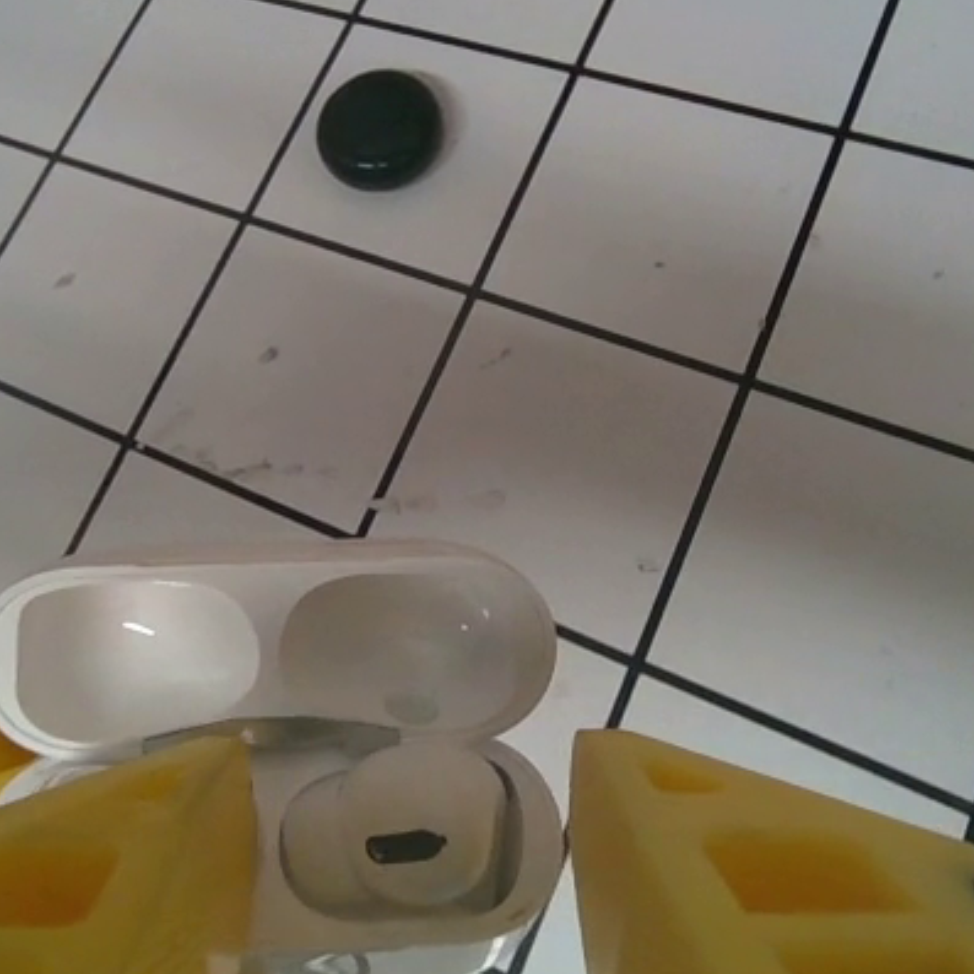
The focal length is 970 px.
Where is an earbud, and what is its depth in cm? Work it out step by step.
Location: (401, 832)
Edge pixels: (283, 826), (504, 826)
Span in pixels = 504 − 283 = 221 px
True span ≈ 2.2 cm
Depth = focal length × true span / span in pixels = 970 × 2.2 / 221 = 9.7 cm
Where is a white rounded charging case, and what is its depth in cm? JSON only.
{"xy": [347, 651], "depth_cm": 10.6}
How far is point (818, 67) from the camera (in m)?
0.35
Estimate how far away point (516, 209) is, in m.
0.36
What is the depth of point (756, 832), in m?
0.07
